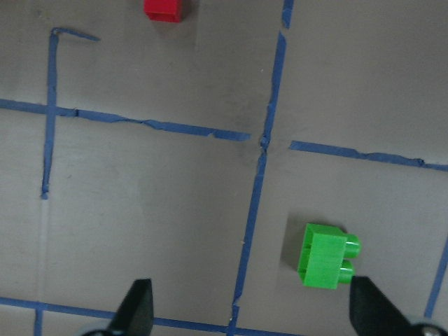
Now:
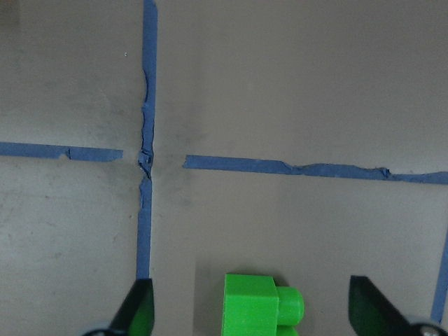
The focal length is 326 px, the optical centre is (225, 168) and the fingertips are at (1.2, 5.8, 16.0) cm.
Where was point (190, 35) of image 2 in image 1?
[304, 61]
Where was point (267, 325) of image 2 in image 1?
[338, 255]
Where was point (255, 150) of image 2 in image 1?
[337, 140]
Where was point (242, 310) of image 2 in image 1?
[323, 244]
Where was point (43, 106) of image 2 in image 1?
[203, 101]
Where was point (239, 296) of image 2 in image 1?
[322, 235]
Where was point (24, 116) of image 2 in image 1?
[189, 106]
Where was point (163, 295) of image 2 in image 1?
[263, 234]
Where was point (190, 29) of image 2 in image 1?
[305, 58]
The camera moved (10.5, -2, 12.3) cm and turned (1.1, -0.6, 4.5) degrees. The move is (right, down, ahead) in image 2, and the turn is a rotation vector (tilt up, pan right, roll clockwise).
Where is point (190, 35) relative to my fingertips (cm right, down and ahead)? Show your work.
Match in image 1: (304, 61)
Lens distortion: small
With the camera's turn undone = (304, 61) rotated by (-1.1, 0.6, -4.5) degrees = (299, 62)
Shift in x = 299 − 190 = 109 px
Pixels from centre = 299 − 225 = 74 px
Depth = (focal length × move right − pixels from centre × move ahead) ÷ shift = (326 × 10.5 − 74 × 12.3) ÷ 109 = (3423 − 910.2) ÷ 109 = 2512.8 ÷ 109 = 23.1 cm
Right of the camera = (x − centre x) × depth ÷ focal length = (190 − 225) × 23.1 ÷ 326 = -2.5 cm
Down from the camera = (y − centre y) × depth ÷ focal length = (35 − 168) × 23.1 ÷ 326 = -9.4 cm
From the fingertips = (right, down, depth) − fingertips = (-2.5, -9.4, 23.1) − (1.2, 5.8, 16.0) = (-3.7, -15.2, 7.1) cm
Between the fingers? no
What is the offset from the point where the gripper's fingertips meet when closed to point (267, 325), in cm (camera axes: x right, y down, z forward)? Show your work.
Match in image 1: (338, 255)
Lens distortion: small
With the camera's turn undone = (338, 255) rotated by (-1.1, 0.6, -4.5) degrees = (349, 253)
Shift in x = 349 − 267 = 82 px
Pixels from centre = 349 − 225 = 124 px
Depth = (focal length × move right − pixels from centre × move ahead) ÷ shift = (326 × 10.5 − 124 × 12.3) ÷ 82 = (3423 − 1525.2) ÷ 82 = 1897.8 ÷ 82 = 23.1 cm
Right of the camera = (x − centre x) × depth ÷ focal length = (267 − 225) × 23.1 ÷ 326 = 3.0 cm
Down from the camera = (y − centre y) × depth ÷ focal length = (325 − 168) × 23.1 ÷ 326 = 11.1 cm
From the fingertips = (right, down, depth) − fingertips = (3.0, 11.1, 23.1) − (1.2, 5.8, 16.0) = (1.8, 5.3, 7.1) cm
Between the fingers? no
